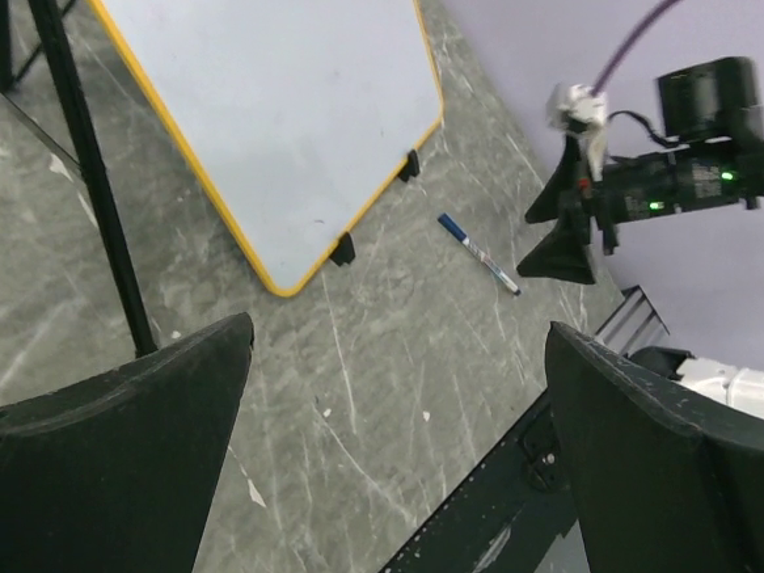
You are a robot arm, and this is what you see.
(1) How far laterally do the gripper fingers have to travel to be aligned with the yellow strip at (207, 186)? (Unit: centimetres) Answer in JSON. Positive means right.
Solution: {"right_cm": -14.7}
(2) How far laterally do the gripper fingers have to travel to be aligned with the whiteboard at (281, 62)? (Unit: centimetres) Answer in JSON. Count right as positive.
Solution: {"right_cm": -10.8}
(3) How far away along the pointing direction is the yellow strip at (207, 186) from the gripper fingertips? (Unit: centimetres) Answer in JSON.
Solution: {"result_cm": 19.5}
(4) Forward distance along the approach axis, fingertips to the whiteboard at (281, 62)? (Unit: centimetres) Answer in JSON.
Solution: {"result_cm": 30.7}
